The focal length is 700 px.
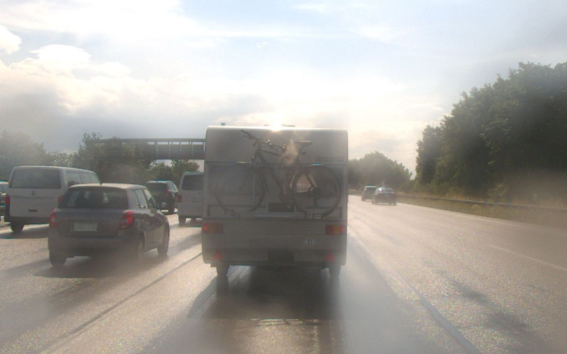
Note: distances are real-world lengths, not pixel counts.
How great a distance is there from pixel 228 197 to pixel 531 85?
119ft

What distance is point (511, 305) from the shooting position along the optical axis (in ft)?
29.6

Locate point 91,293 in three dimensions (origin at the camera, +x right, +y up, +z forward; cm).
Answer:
(-266, -154, 985)

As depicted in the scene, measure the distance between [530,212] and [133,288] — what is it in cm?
2617

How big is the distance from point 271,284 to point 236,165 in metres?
1.75

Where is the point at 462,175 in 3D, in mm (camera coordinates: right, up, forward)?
(18097, 192, 69389)

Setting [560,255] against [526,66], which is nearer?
[560,255]

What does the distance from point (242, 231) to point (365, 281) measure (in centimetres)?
190

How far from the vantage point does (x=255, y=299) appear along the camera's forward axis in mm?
9803

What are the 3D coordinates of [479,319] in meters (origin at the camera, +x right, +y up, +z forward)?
(2.26, -1.57, 7.92)

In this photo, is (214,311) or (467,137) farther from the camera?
(467,137)

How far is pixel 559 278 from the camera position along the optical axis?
11735mm

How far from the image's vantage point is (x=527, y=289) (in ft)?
34.0

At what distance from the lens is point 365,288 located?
10049 millimetres

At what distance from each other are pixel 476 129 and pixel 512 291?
40720mm

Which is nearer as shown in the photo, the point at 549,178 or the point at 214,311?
the point at 214,311

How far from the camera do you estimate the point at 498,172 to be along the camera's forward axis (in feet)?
173

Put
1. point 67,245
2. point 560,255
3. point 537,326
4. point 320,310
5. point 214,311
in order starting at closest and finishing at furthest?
point 537,326 → point 214,311 → point 320,310 → point 67,245 → point 560,255

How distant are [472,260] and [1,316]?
9.68 m

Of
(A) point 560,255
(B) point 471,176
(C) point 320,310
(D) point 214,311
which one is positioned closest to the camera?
(D) point 214,311

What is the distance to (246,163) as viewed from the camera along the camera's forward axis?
386 inches

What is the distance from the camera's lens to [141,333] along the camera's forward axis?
7.26 m

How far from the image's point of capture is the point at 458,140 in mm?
58569
